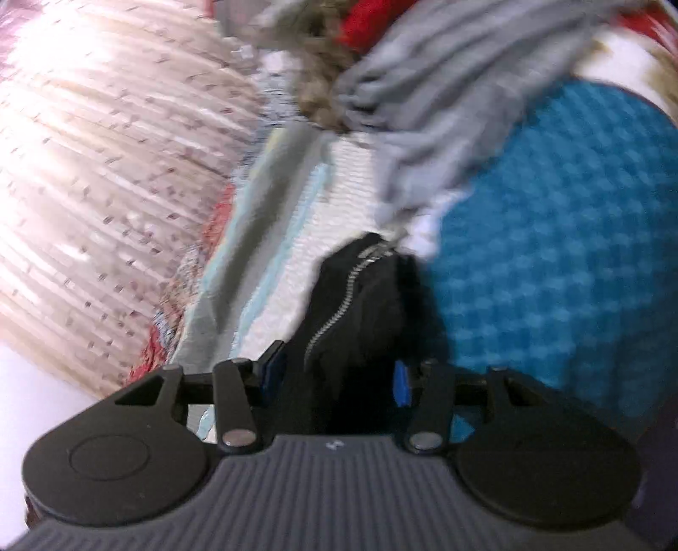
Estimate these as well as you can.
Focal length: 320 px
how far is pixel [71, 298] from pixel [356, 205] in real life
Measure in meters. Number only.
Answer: 1.678
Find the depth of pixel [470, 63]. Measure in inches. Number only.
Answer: 5.9
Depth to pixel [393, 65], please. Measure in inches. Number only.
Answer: 7.0
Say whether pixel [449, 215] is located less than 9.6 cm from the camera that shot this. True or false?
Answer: false
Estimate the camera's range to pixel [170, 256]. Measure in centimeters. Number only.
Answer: 138.7
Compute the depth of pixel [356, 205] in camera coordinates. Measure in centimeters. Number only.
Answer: 37.1
